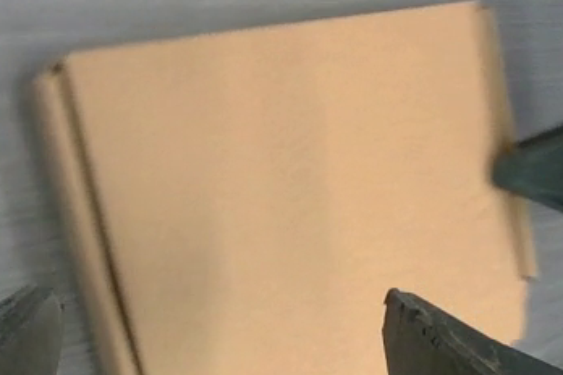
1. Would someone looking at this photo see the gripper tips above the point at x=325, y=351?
Yes.
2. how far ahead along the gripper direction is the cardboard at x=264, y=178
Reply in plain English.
The forward distance from the fingertips along the approach axis to the cardboard at x=264, y=178 is 7 cm.
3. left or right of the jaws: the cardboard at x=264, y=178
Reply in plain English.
To reach the cardboard at x=264, y=178, the hand has to go right.
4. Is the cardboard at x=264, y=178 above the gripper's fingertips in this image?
Yes.
